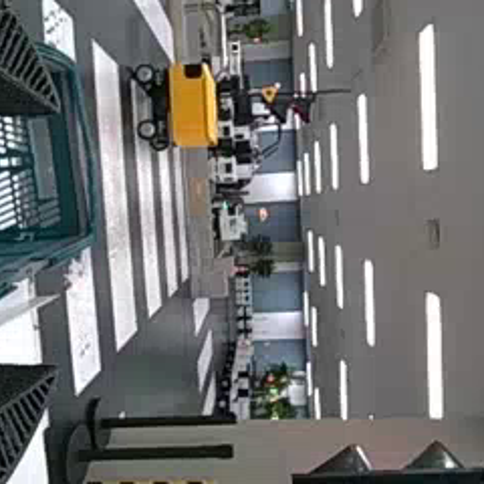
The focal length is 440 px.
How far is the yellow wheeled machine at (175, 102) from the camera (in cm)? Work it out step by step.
True span: about 73.9 cm
Edges: (172, 65), (179, 145)
Apparent span = sqrt((179 - 172)^2 + (145 - 65)^2) = 80 px
Distance from the camera = focal length * true span / apparent span = 440 * 73.9 / 80 = 406.5 cm
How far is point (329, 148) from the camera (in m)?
8.763
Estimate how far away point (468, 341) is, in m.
3.423
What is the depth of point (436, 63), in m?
3.758
